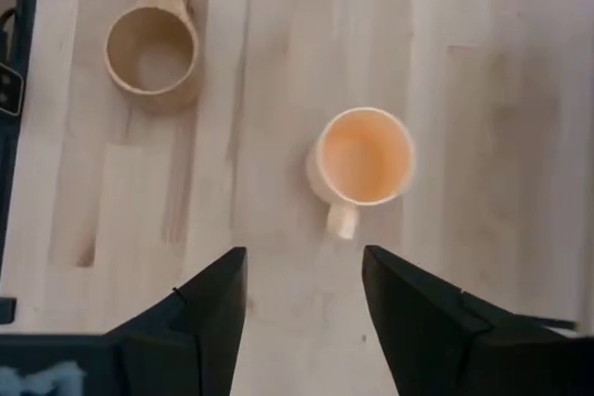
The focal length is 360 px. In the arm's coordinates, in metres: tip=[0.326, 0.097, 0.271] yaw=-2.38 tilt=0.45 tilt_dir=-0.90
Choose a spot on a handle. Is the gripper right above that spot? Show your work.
Handle: pixel (342, 216)
Going straight down, the gripper lands at: (269, 240)
Gap right in the image: about 0.063 m
Gap up in the image: about 0.024 m
Image right, in the arm's axes = (cos(yaw), sin(yaw)) = (cos(-2.38), sin(-2.38)) = (-0.724, -0.690)
Image up, in the arm's axes = (-sin(yaw), cos(yaw)) = (0.690, -0.724)
Move = gap right * image right + gap up * image up = 0.063 * (-0.724, -0.690) + 0.024 * (0.690, -0.724) = (-0.029, -0.061) m
Target = tip + move = (0.326, 0.097) + (-0.029, -0.061) = (0.297, 0.036) m
Length of the move = sqrt((-0.029)^2 + (-0.061)^2) = 0.068 m
Lined up (within 0.02 m)? 0.068 >= 0.02, so no
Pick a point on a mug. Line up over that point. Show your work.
Mug: pixel (360, 166)
Going straight down, the gripper lands at: (269, 240)
Gap right in the image: about 0.097 m
Gap up in the image: about 0.080 m
Image right, in the arm's axes = (cos(yaw), sin(yaw)) = (cos(-2.38), sin(-2.38)) = (-0.724, -0.690)
Image up, in the arm's axes = (-sin(yaw), cos(yaw)) = (0.690, -0.724)
Move = gap right * image right + gap up * image up = 0.097 * (-0.724, -0.690) + 0.080 * (0.690, -0.724) = (-0.015, -0.125) m
Target = tip + move = (0.326, 0.097) + (-0.015, -0.125) = (0.311, -0.028) m
Length of the move = sqrt((-0.015)^2 + (-0.125)^2) = 0.126 m
Lined up already (within 0.02 m)? 0.126 >= 0.02, so no
